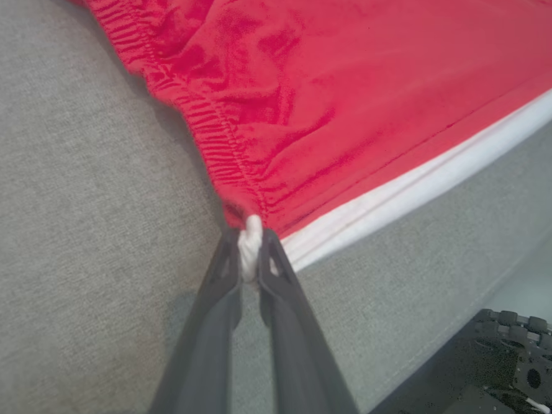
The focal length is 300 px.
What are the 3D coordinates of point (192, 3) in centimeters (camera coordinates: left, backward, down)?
(4.3, -15.3, -10.4)

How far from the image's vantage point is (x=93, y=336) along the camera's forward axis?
0.373ft

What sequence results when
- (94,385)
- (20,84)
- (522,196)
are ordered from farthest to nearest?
(522,196) → (20,84) → (94,385)

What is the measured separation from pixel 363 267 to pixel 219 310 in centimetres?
11.5

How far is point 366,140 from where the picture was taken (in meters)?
0.158

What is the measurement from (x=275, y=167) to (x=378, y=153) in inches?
2.24

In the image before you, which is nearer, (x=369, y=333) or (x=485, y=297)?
(x=369, y=333)

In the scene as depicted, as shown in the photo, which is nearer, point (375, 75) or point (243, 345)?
point (243, 345)

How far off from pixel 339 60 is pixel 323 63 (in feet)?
0.035

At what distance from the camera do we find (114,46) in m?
0.141

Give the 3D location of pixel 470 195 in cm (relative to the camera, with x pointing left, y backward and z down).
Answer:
(-13.3, -21.4, -0.8)

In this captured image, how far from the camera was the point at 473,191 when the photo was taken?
0.216 metres

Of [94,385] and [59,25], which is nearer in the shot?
[94,385]

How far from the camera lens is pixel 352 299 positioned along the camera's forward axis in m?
0.161

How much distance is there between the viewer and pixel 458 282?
188 mm

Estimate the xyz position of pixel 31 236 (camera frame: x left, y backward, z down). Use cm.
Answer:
(9.8, -11.5, 1.2)

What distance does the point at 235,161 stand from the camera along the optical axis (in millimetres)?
135

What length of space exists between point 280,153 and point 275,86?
0.122 ft

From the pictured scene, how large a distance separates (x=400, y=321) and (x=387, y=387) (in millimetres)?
34

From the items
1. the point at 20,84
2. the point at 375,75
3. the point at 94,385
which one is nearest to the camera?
the point at 94,385

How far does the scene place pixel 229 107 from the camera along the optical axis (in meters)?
0.144

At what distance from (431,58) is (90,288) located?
227 mm

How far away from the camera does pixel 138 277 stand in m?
0.125
